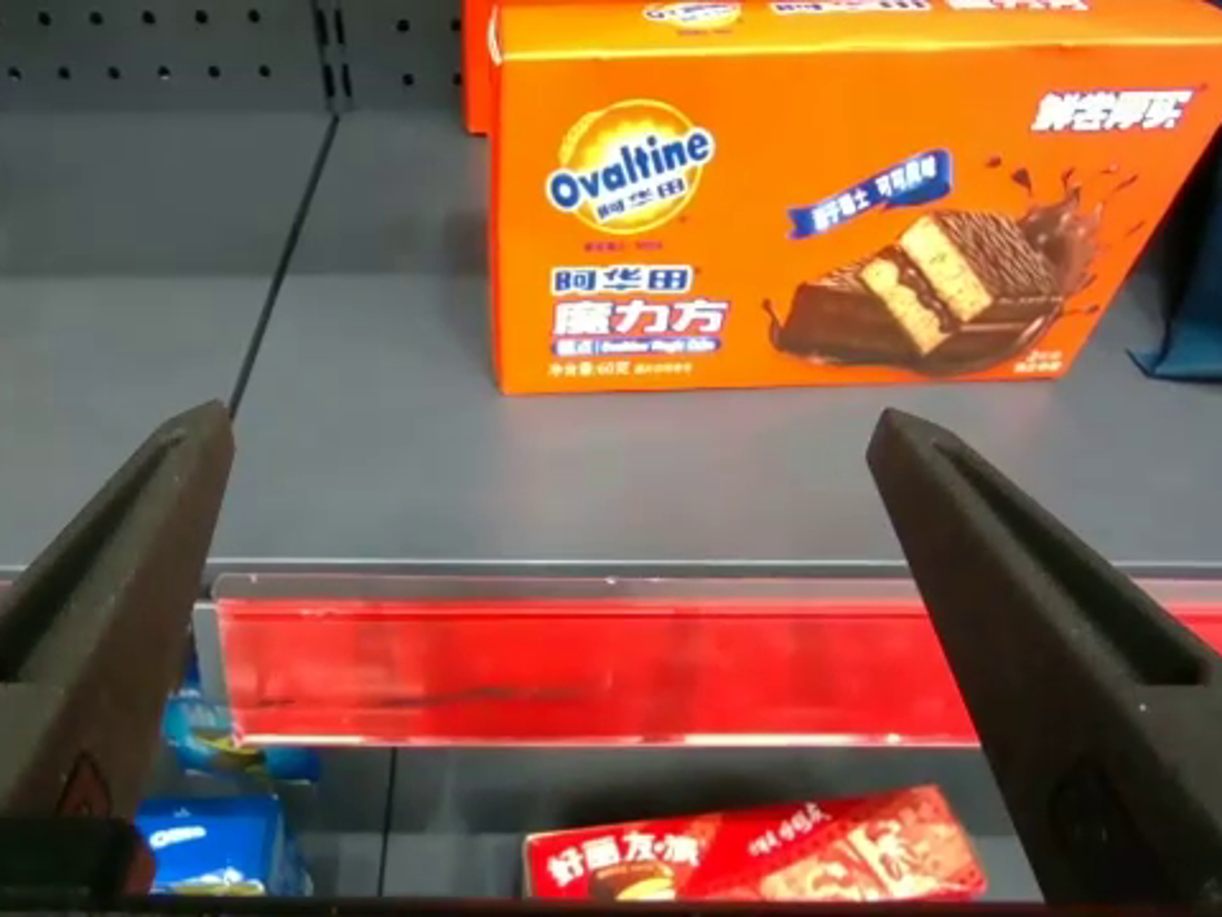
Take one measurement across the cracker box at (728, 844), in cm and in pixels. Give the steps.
Physical size ≈ 26.0 cm
Edge pixels: (525, 844), (968, 844)
Size in the image = 968 - 525 = 443 px
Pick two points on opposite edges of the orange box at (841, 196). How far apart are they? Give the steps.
Physical size ≈ 18.7 cm
Edge pixels: (492, 196), (1172, 196)
Size in the image = 1172 - 492 = 680 px
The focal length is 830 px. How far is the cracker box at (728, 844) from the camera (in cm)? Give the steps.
Distance = focal length · physical size / size in the image = 830 · 26.0 / 443 = 48.7 cm
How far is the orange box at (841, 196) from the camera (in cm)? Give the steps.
Distance = focal length · physical size / size in the image = 830 · 18.7 / 680 = 22.8 cm
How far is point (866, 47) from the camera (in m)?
0.20
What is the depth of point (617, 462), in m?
0.24
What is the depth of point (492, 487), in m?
0.23
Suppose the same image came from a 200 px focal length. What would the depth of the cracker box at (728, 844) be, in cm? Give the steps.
Distance = focal length · physical size / size in the image = 200 · 26.0 / 443 = 11.7 cm
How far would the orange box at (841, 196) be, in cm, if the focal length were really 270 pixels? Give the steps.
Distance = focal length · physical size / size in the image = 270 · 18.7 / 680 = 7.4 cm
